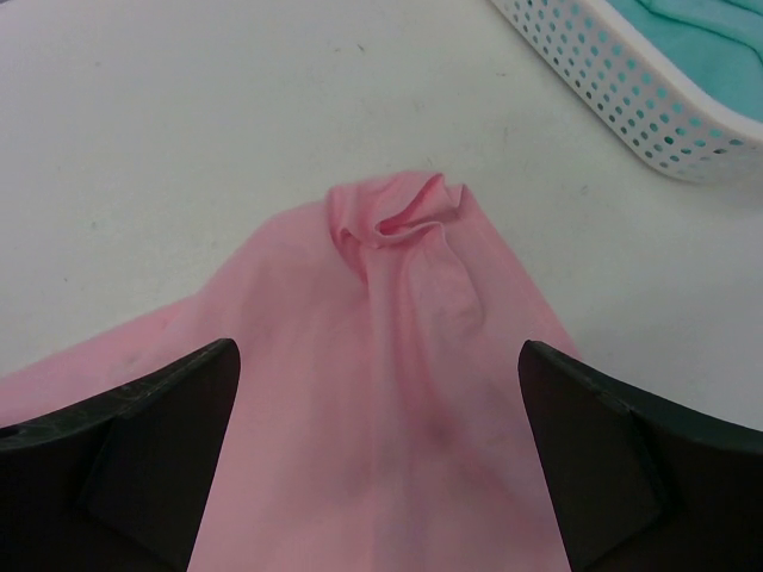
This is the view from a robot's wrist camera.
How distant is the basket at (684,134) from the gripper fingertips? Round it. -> approx 23cm
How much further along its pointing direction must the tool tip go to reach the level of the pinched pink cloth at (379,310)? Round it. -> 9cm or so.
